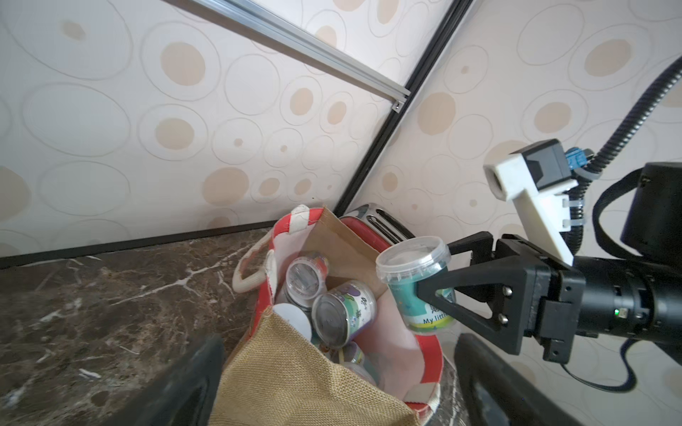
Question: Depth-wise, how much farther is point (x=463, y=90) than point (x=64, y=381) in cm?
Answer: That's about 31.0 cm.

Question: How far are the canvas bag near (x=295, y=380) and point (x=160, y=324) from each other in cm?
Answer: roughly 28.6 cm

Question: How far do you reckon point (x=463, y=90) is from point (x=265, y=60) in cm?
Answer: roughly 48.7 cm

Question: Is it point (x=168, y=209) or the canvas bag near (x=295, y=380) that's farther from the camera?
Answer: Point (x=168, y=209) is further.

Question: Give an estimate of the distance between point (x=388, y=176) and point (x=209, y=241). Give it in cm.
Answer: Estimated: 54.2 cm.

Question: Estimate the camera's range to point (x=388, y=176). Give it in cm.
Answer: I'd estimate 78.1 cm.

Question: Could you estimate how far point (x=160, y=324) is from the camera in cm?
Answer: Roughly 38.7 cm.

